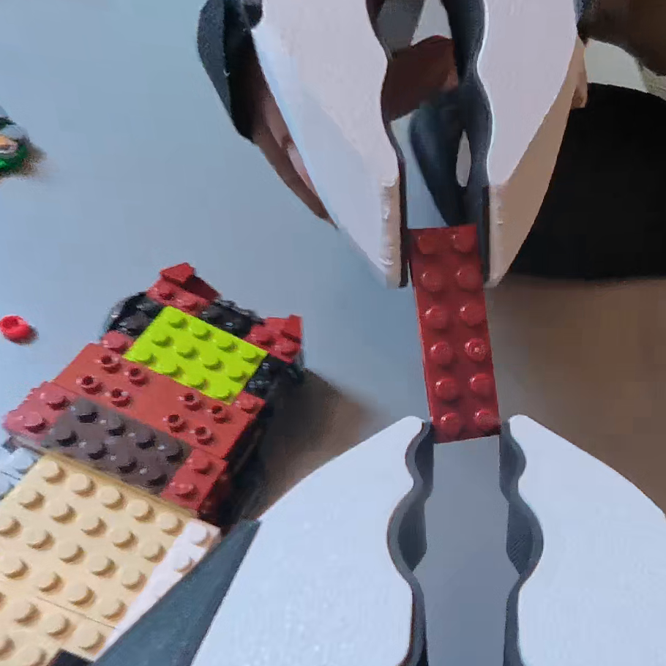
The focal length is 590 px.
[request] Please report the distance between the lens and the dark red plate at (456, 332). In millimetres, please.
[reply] 136 mm
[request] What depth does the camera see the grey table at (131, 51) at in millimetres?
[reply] 322 mm
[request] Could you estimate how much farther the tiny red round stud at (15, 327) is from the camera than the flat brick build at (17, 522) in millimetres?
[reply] 60 mm
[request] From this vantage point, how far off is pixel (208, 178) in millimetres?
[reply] 279 mm
